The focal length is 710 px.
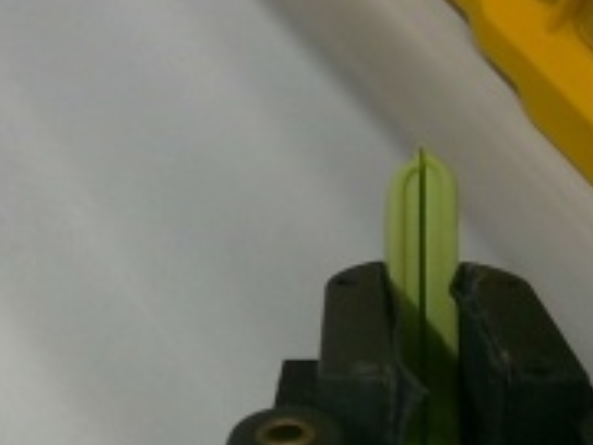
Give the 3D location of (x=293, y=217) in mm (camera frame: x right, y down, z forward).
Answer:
(0, -1, 205)

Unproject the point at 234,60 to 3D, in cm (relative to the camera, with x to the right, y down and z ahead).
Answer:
(-1.8, -4.9, 22.3)

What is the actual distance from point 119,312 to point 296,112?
0.252 feet

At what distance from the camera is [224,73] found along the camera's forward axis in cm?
22.1

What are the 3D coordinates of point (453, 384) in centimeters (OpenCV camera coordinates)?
(1.9, 2.0, 8.5)

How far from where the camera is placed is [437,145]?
0.210 metres

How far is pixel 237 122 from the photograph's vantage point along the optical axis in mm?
216

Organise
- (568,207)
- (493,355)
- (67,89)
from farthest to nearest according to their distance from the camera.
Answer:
(67,89) > (568,207) > (493,355)

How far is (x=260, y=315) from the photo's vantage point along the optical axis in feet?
0.644

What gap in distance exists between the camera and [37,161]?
0.705 feet

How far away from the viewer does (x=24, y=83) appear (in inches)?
8.81

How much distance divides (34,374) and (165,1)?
0.119 m

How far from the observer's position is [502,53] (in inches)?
7.78

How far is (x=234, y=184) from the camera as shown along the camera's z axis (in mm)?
209

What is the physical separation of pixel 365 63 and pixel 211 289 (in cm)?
8.3

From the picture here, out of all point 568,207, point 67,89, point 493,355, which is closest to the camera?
point 493,355

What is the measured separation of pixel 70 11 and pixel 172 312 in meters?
0.101

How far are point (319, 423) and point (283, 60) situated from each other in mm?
170

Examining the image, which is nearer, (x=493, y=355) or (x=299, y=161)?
(x=493, y=355)

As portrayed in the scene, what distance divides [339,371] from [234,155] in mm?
148

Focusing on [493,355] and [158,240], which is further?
[158,240]

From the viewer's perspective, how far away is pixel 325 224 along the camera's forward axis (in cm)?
20.4

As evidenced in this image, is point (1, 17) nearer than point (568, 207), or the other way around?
point (568, 207)
